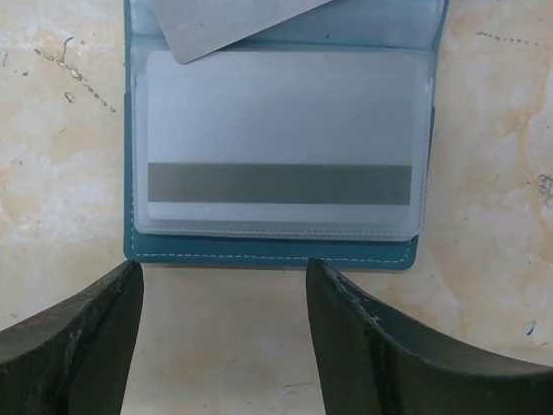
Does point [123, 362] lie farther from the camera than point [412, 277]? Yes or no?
No.

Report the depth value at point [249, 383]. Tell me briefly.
Its depth is about 17.3 cm.

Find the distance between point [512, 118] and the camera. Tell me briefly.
I'd estimate 15.9 cm.

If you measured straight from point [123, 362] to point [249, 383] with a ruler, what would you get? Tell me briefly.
Just about 7.0 cm.

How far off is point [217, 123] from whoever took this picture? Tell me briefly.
Roughly 13.7 cm.

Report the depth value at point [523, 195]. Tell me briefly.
16.6 cm or so.

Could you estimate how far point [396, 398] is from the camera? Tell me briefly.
Looks like 7.3 cm.

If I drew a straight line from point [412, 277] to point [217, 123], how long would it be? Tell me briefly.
About 9.4 cm, straight-line.

